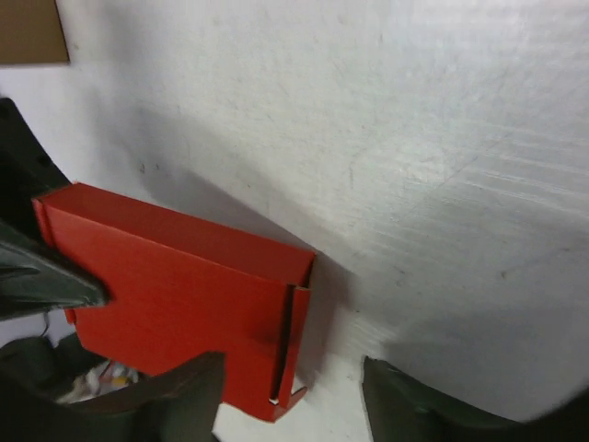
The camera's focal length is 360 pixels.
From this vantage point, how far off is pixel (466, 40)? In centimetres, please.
9.4
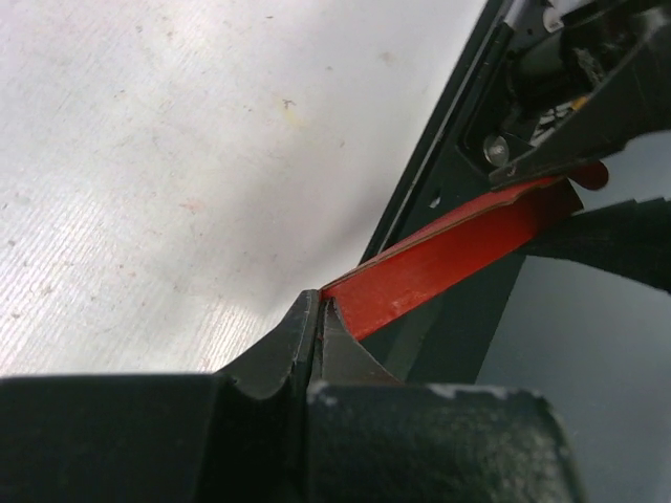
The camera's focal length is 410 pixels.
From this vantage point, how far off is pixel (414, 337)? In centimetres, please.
33.5
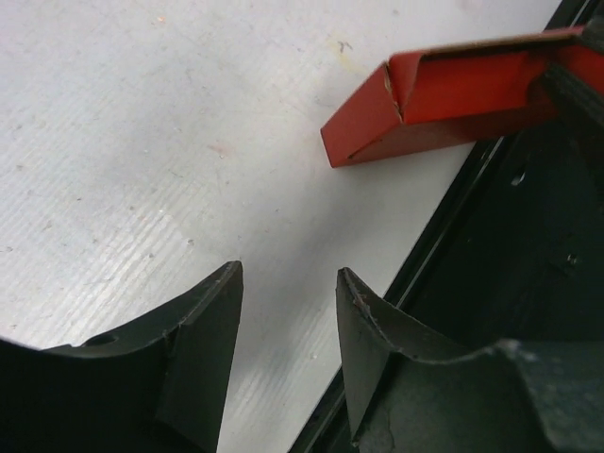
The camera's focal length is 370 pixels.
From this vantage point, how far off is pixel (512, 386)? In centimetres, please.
3.1
